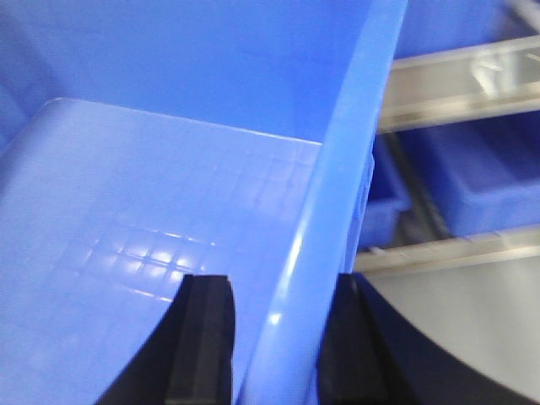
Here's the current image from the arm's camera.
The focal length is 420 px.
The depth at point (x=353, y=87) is 161 millimeters.
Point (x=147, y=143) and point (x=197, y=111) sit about 50 millimeters from each other.
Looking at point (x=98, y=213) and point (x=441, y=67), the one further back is point (x=441, y=67).
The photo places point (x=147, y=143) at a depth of 350 millimeters.
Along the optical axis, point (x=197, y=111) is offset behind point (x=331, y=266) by 236 millimeters.
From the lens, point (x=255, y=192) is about 321 millimeters away.
